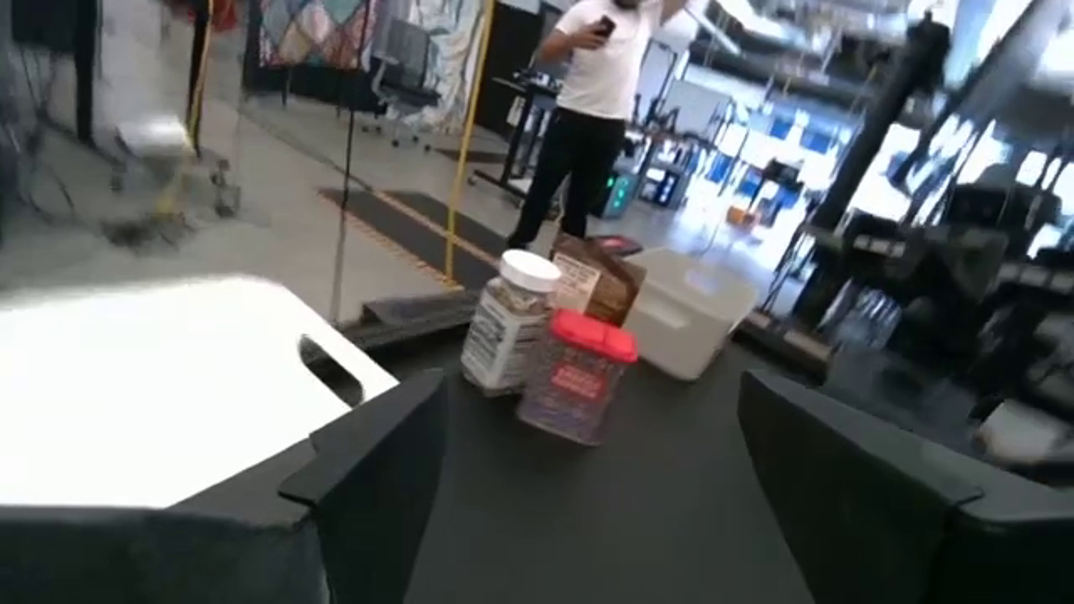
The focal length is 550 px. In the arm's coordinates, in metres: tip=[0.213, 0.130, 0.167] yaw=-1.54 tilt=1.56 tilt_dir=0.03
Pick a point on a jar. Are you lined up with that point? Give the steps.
Jar: at (510, 319)
Going straight down, the gripper lands: below the picture
Gap right in the picture ≈ -0.001 m
Gap up in the picture ≈ 0.269 m
Picture right, in the arm's axes = (cos(yaw), sin(yaw)) = (cos(-1.54), sin(-1.54)) = (0.031, -1.000)
Picture up, in the arm's axes = (-sin(yaw), cos(yaw)) = (1.000, 0.031)
Move = gap right · picture right + gap up · picture up = -0.001 · (0.031, -1.000) + 0.269 · (1.000, 0.031) = (0.269, 0.009) m
Goal = tip + move = (0.213, 0.130) + (0.269, 0.009) = (0.482, 0.139) m
Distance to move = √(0.269² + 0.009²) = 0.269 m
Lined up (within 0.02 m)? 0.269 ≥ 0.02, so no
